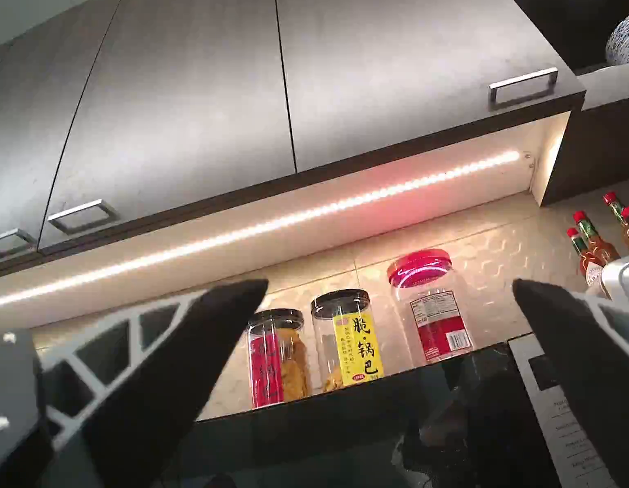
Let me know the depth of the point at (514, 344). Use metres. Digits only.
0.354

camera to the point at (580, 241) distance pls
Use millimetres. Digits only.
594

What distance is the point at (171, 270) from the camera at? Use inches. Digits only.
33.1

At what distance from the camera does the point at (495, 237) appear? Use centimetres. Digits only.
79.1

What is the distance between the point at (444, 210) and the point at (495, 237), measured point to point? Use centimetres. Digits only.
12.3

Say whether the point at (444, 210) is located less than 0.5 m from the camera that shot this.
Nope.

